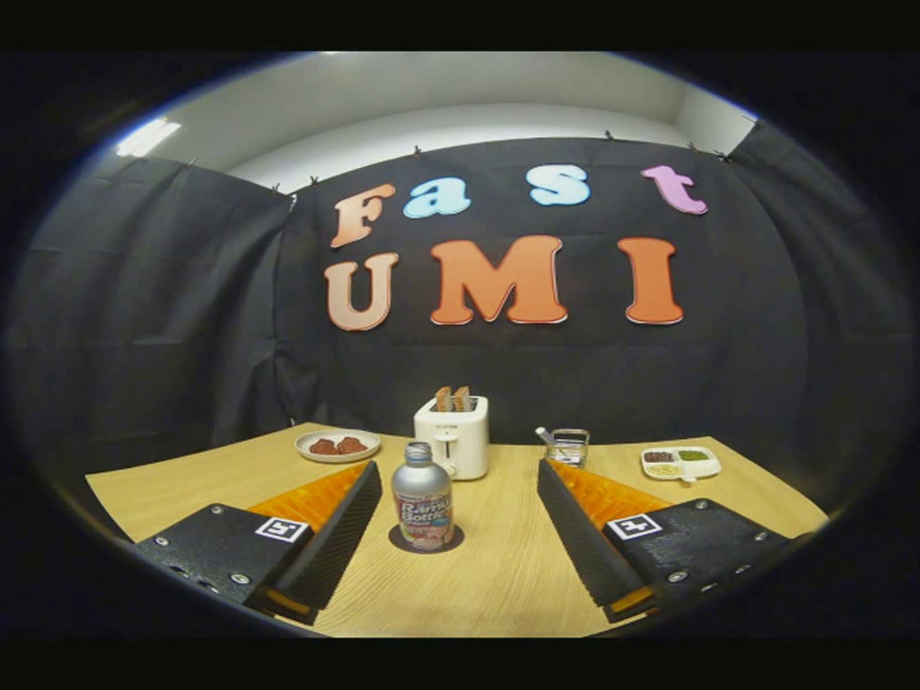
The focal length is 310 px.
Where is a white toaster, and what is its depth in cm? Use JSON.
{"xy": [452, 429], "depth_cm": 52.5}
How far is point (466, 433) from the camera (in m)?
0.527
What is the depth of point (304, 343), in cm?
100.6
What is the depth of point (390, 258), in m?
0.853
